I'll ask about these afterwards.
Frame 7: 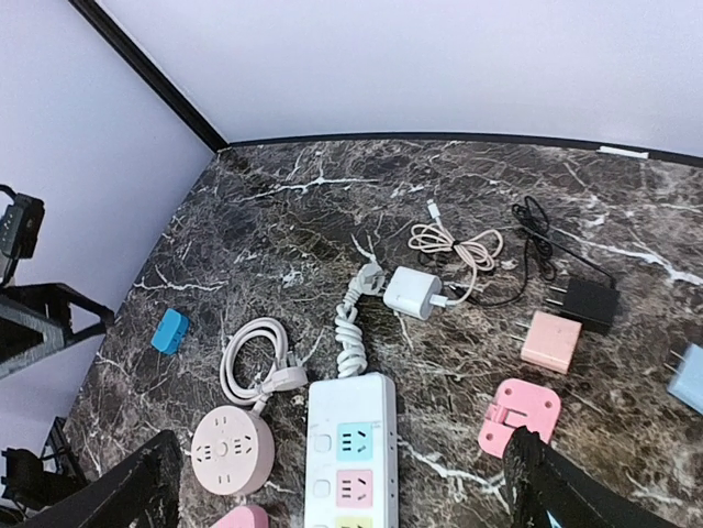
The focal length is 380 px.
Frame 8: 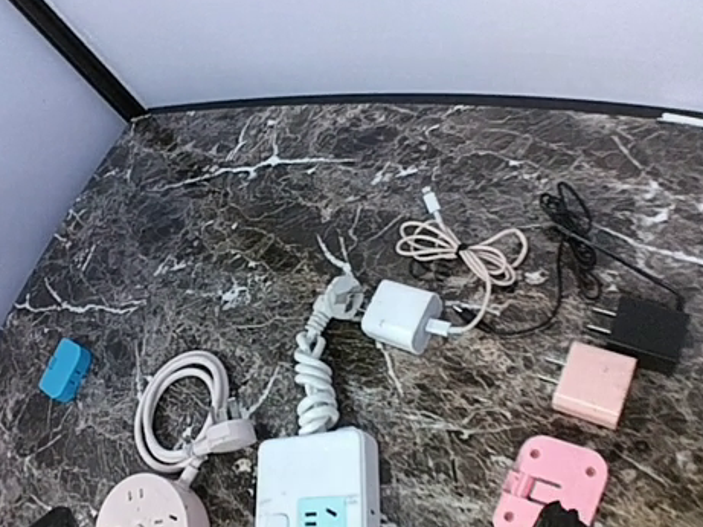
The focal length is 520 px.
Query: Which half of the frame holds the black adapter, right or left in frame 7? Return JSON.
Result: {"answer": "right"}
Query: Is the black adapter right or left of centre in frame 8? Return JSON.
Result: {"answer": "right"}
